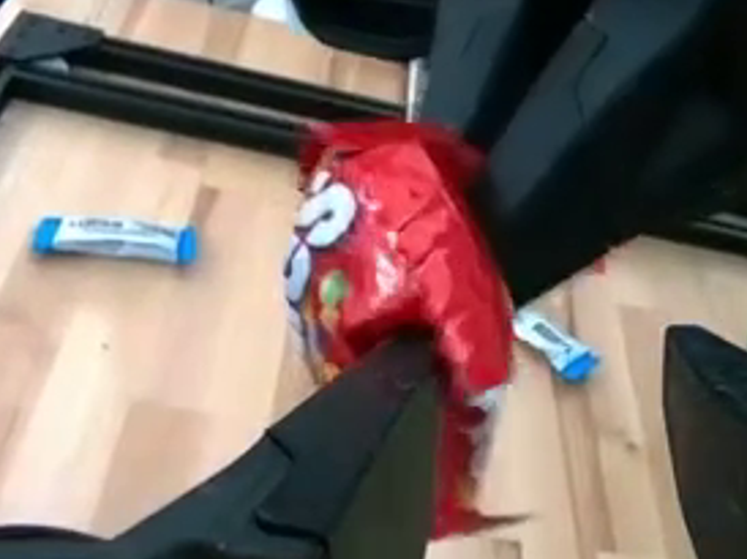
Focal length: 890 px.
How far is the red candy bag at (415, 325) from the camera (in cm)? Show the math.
True size ≈ 2.5 cm
Endpoints: (305, 349), (507, 306)
Size in the image = √((507 − 305)² + (349 − 306)²) = 207 px
Distance from the camera = focal length × true size ÷ size in the image = 890 × 2.5 ÷ 207 = 10.7 cm
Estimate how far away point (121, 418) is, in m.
0.46
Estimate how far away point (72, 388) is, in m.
0.47
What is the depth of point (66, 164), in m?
0.58
